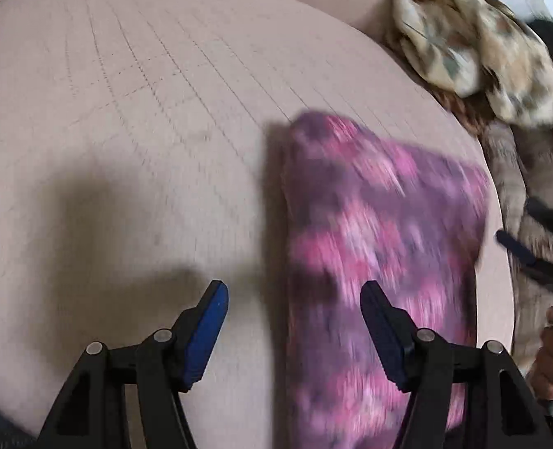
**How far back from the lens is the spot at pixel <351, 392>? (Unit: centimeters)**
Somewhere near 12.1 centimeters.

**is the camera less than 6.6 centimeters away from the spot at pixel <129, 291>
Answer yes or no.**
No.

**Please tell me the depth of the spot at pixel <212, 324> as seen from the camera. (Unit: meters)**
Around 0.091 meters.

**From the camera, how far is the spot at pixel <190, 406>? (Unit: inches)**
I'd say 4.4 inches.

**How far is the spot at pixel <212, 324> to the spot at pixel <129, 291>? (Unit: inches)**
roughly 2.7 inches

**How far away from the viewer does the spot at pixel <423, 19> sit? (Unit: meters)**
0.317 meters from the camera.

